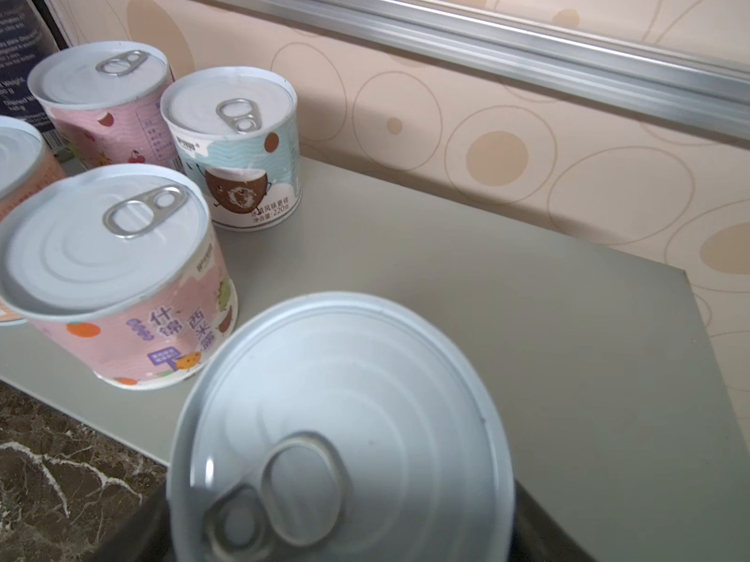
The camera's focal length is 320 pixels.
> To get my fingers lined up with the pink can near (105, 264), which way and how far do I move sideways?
left: 0.081m
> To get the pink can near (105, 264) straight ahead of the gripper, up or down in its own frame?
up
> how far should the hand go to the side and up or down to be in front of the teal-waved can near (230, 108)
left: 0.057m; up: 0.087m
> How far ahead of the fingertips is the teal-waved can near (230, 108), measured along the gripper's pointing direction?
0.134m
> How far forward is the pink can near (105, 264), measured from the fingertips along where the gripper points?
0.041m
